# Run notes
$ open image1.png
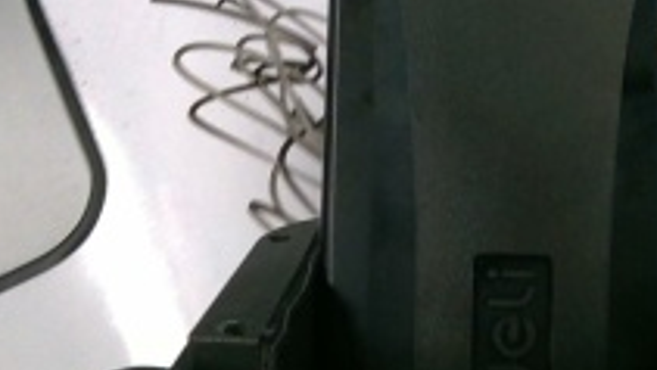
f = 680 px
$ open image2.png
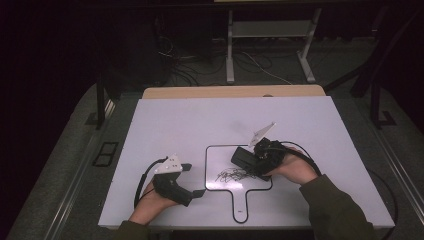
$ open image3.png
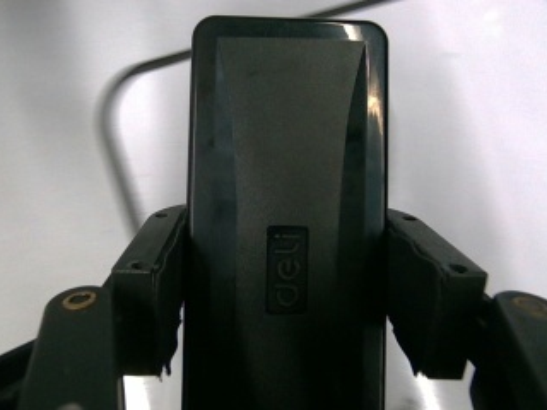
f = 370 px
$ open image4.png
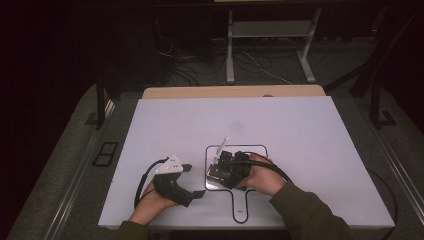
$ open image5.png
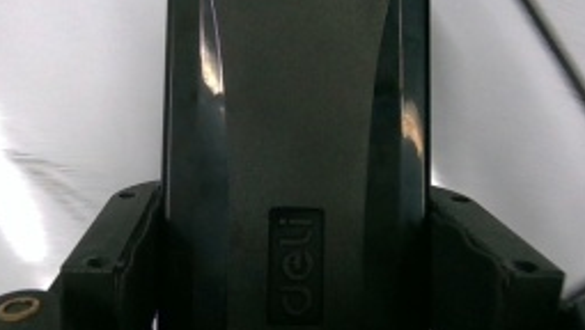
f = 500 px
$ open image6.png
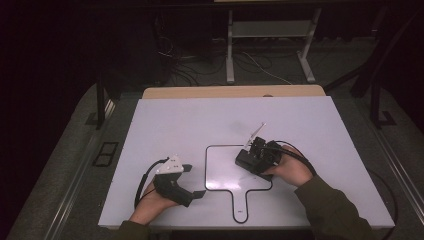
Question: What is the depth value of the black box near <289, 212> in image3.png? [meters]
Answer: 0.079

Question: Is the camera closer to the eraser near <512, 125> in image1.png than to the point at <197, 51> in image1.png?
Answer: Yep.

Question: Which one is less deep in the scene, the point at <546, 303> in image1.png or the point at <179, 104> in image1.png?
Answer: point at <546, 303> in image1.png

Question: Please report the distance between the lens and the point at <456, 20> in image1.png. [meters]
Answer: 0.078

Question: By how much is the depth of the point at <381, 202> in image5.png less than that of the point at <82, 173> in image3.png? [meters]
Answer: 0.033

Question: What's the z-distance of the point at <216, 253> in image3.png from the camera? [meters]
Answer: 0.077

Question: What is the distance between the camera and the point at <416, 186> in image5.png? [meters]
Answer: 0.082

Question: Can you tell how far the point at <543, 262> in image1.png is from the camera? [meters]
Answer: 0.073

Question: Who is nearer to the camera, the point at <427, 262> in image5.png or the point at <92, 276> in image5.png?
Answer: point at <92, 276> in image5.png

